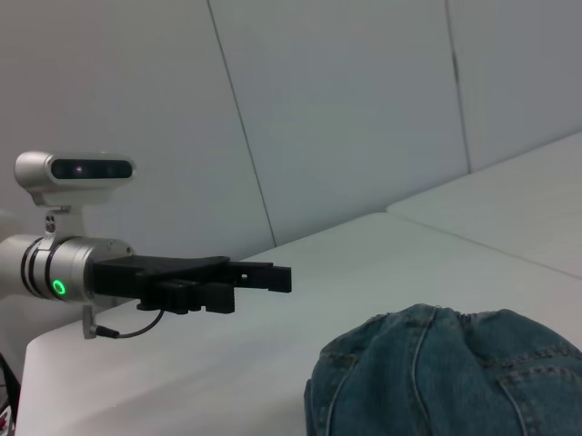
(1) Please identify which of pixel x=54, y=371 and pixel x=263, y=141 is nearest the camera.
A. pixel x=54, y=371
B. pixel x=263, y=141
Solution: A
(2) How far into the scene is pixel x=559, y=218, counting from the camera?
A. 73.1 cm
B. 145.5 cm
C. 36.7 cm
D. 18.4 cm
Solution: A
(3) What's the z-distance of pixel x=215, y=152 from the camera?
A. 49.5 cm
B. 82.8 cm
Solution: B
